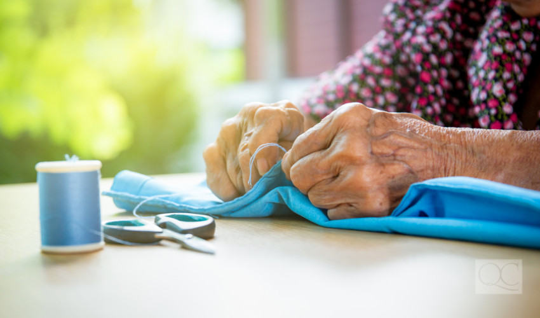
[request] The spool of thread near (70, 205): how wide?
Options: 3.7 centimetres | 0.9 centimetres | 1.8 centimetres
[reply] 3.7 centimetres
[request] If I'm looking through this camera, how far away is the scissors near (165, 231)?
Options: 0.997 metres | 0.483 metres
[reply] 0.483 metres
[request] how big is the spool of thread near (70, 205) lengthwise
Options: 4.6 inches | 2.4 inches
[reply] 2.4 inches
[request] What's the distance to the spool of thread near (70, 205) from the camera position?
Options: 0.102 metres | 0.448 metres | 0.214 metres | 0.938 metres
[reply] 0.448 metres
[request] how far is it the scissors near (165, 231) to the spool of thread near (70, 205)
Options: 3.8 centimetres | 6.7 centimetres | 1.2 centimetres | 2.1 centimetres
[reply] 6.7 centimetres
